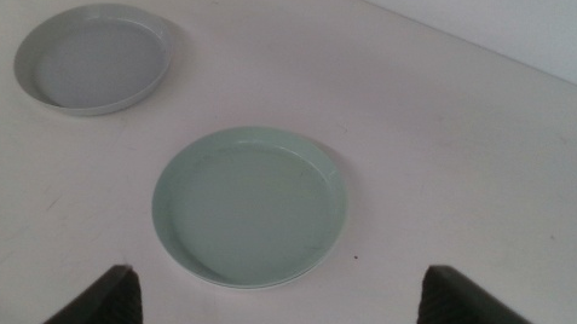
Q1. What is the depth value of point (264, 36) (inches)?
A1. 26.7

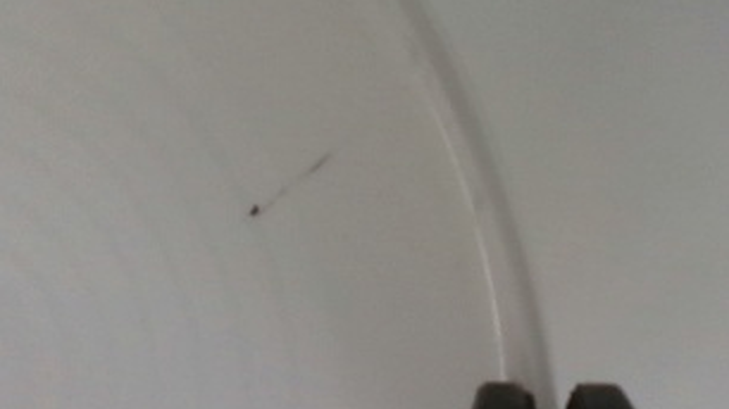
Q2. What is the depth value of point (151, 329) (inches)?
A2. 5.3

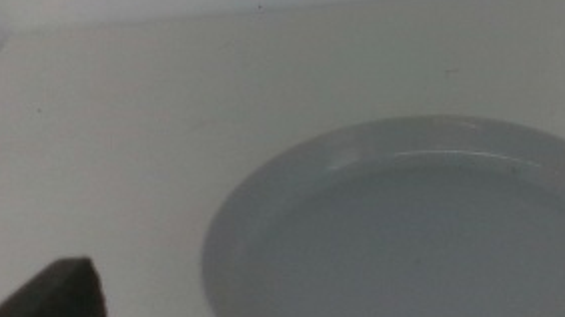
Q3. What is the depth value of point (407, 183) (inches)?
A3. 17.2

